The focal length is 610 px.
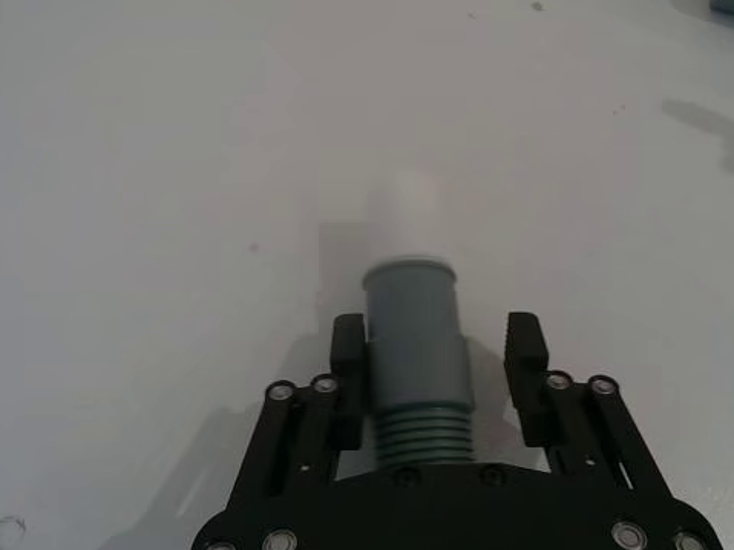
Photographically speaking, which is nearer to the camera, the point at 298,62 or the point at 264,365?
the point at 264,365

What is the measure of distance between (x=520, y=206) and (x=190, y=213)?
111 millimetres

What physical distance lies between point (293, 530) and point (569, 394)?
7.3 centimetres

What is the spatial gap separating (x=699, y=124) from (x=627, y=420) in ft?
0.49

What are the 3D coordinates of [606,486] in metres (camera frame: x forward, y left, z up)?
(0.103, -0.042, -0.037)

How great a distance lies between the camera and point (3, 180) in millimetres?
216

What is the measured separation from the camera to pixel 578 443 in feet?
0.41

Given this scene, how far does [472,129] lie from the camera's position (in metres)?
0.22

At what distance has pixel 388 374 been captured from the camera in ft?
0.48

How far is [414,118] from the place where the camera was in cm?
22.6

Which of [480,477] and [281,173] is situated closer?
[480,477]

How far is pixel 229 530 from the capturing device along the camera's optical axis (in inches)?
3.91

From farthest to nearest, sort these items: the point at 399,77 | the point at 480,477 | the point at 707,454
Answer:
the point at 399,77, the point at 707,454, the point at 480,477

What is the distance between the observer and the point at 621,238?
19.5cm

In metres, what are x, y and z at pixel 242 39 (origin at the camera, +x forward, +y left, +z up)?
(0.253, 0.051, 0.098)

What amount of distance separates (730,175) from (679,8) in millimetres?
101

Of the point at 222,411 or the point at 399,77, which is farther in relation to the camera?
the point at 399,77

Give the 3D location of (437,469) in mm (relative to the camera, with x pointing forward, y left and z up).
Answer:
(109, -13, -35)

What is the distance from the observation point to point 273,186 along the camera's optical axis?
21.1cm

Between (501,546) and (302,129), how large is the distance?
0.557 feet

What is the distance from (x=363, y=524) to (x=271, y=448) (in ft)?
0.12

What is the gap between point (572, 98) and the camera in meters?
0.23

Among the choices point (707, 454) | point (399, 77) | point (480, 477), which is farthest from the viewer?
point (399, 77)
